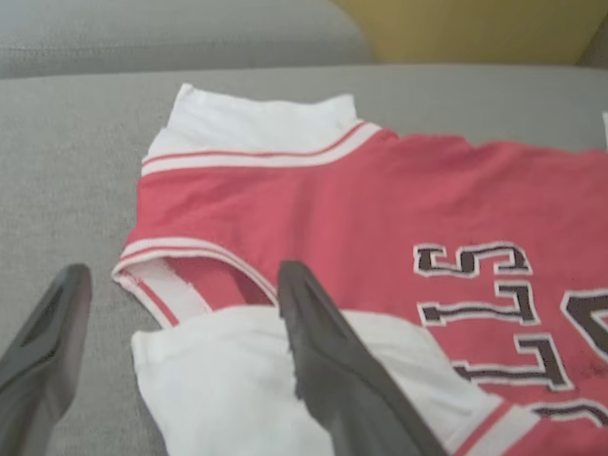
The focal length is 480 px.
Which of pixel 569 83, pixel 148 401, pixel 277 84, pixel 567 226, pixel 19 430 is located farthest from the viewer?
pixel 569 83

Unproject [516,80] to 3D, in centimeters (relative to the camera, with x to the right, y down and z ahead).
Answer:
(20.6, -14.7, 53.8)

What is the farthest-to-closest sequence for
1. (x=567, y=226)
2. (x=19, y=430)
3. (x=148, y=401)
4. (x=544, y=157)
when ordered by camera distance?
(x=544, y=157), (x=567, y=226), (x=148, y=401), (x=19, y=430)

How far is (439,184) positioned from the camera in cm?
32.5

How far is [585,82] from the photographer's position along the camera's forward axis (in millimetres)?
589

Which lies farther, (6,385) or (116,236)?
(116,236)

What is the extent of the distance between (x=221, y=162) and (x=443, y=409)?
0.167 meters

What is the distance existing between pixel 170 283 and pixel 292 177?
11.1 centimetres

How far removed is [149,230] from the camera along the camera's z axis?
0.758 feet

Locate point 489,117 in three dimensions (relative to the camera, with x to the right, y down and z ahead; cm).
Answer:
(14.5, -8.9, 43.3)

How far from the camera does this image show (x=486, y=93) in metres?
0.482

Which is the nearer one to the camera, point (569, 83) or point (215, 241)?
point (215, 241)

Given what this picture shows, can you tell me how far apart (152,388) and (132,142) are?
185mm

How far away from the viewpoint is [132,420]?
0.173 m

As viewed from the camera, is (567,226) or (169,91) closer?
(567,226)

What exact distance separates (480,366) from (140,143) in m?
0.229

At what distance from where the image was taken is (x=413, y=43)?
0.735 meters

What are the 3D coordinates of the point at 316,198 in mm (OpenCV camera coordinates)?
(6, -17, 289)

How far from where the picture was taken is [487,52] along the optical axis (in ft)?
2.420

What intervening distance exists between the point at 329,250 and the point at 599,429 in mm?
128

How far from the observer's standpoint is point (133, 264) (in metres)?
0.220

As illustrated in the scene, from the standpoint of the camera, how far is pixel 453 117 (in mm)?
420

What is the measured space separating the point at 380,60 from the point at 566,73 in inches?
10.18
